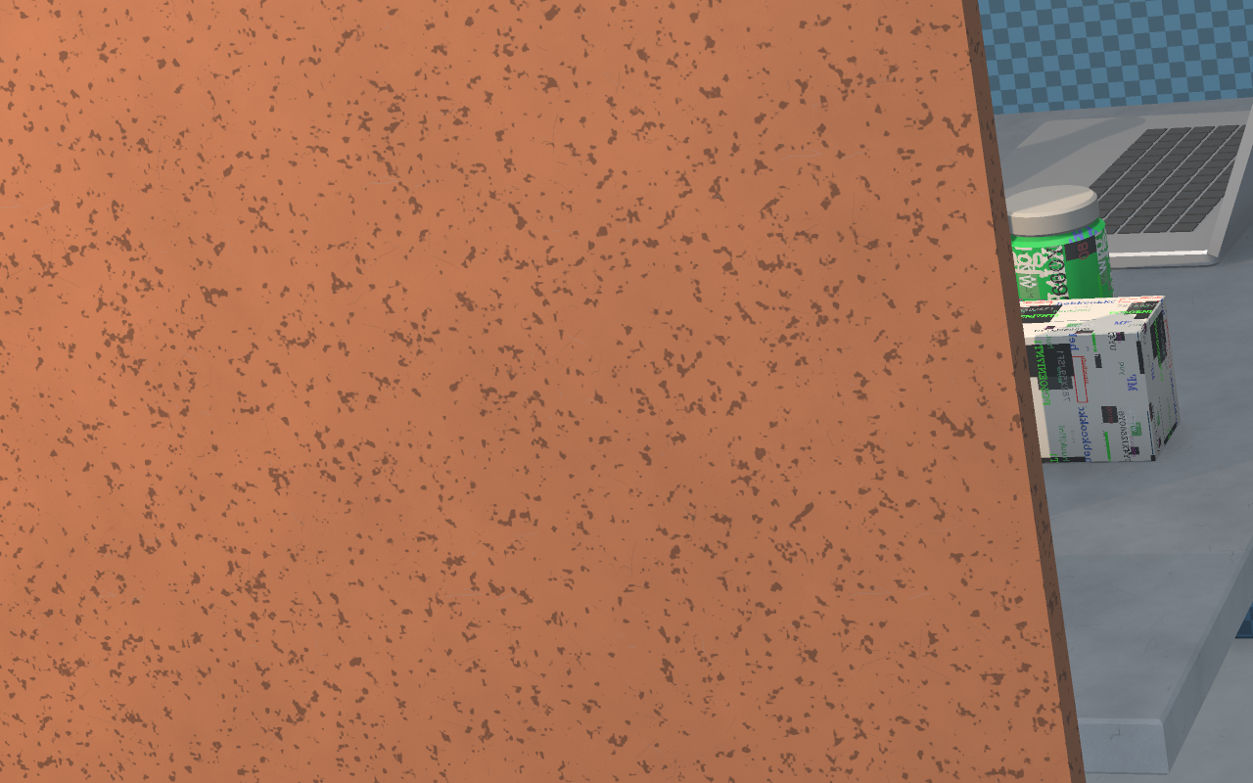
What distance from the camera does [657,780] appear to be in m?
1.39

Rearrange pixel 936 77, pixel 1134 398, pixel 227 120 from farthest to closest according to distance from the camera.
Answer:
1. pixel 1134 398
2. pixel 227 120
3. pixel 936 77

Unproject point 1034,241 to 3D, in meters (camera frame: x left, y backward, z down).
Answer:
(-0.242, -1.861, -0.089)

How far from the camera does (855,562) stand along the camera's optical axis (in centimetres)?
131.0

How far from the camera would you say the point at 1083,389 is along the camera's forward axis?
5.927 ft

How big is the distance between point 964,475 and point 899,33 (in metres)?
0.18

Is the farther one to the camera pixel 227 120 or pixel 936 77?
pixel 227 120

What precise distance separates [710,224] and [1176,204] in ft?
3.37

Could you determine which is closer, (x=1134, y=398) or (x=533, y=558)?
(x=533, y=558)

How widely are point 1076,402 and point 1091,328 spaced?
4.5 cm

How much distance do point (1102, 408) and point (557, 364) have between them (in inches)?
22.28

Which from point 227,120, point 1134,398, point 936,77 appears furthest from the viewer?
point 1134,398

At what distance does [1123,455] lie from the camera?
1812 mm

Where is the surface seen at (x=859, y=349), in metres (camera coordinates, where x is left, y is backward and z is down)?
(-0.095, -1.273, -0.017)

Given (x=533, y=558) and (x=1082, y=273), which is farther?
(x=1082, y=273)

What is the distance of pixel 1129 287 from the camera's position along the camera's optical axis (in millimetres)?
2119

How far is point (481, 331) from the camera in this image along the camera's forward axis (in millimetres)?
1338

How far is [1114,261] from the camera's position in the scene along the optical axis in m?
2.16

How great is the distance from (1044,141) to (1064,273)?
24.42 inches

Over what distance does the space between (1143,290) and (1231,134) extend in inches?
12.99

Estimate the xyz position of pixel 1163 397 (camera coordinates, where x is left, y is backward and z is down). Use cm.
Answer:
(-31.3, -182.5, 0.4)

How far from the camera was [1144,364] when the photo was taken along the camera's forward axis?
5.871ft

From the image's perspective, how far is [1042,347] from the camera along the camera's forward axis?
5.929ft
